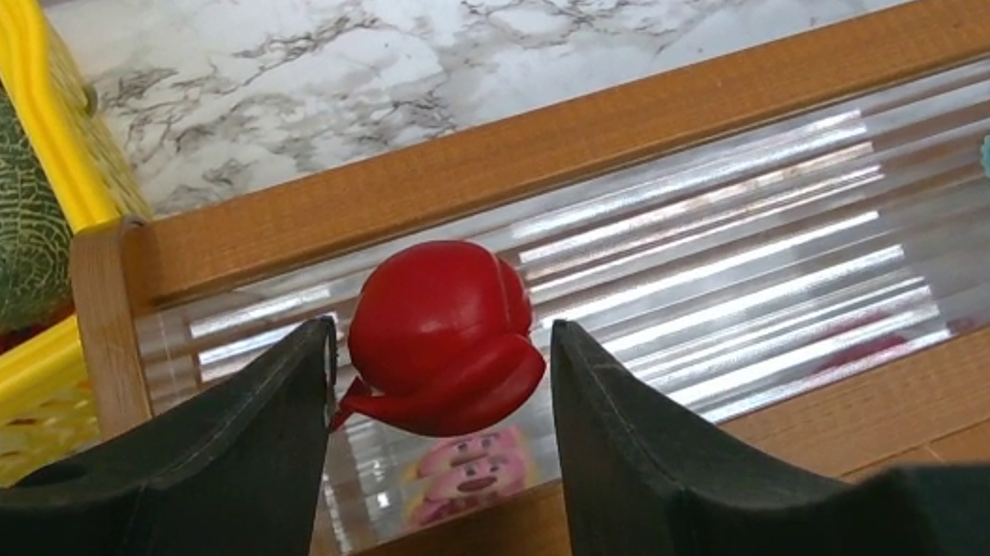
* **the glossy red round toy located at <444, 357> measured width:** 3.3 cm
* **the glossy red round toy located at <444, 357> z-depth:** 12.2 cm
